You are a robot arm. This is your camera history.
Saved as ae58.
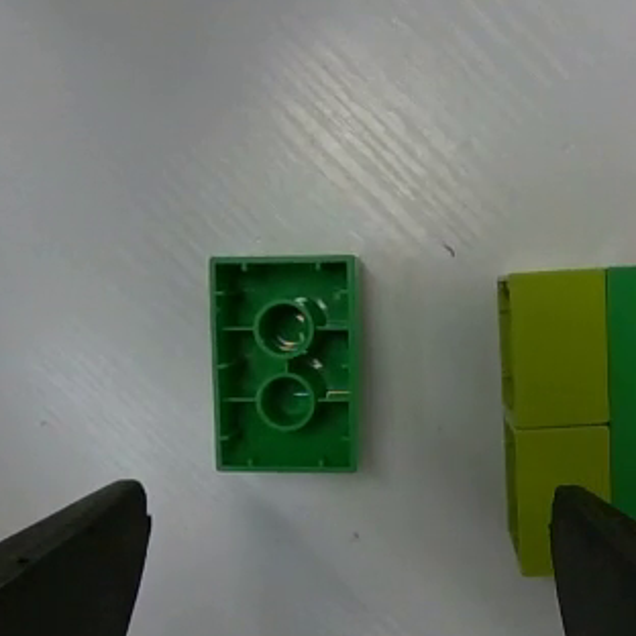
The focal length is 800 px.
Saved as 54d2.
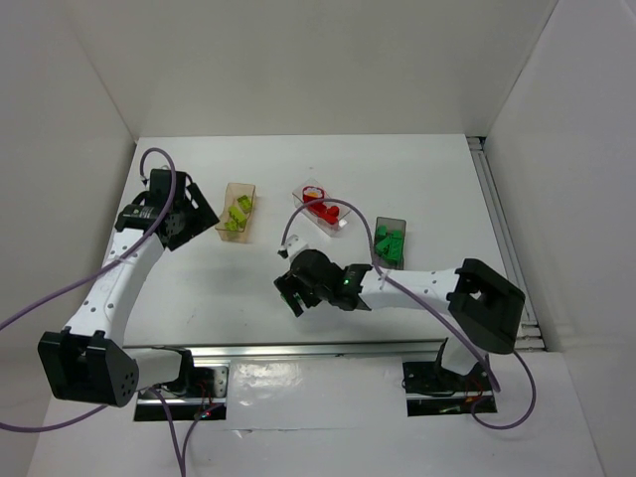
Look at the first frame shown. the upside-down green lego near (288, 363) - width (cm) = 3.2
